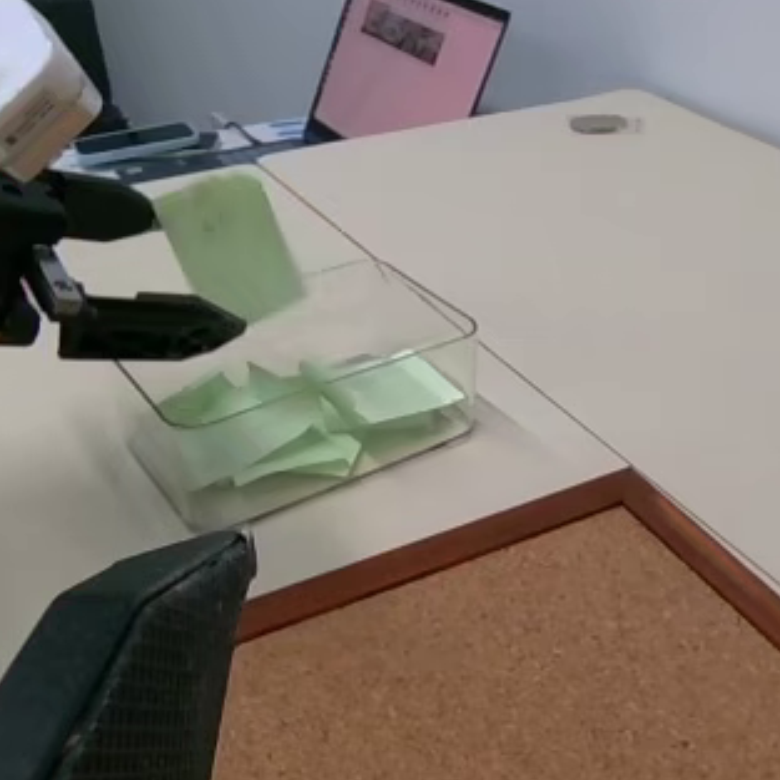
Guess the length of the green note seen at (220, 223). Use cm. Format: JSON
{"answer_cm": 7.1}
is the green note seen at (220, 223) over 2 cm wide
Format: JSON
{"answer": true}
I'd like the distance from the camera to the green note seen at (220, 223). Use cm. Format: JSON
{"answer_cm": 43.9}
